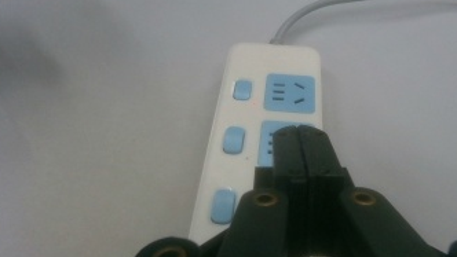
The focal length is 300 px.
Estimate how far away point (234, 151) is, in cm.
17.5
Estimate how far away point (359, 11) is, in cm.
30.4
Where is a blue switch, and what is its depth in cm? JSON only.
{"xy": [223, 201], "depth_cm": 15.9}
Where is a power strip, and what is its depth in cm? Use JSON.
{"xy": [270, 96], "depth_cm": 20.0}
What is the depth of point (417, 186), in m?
0.201
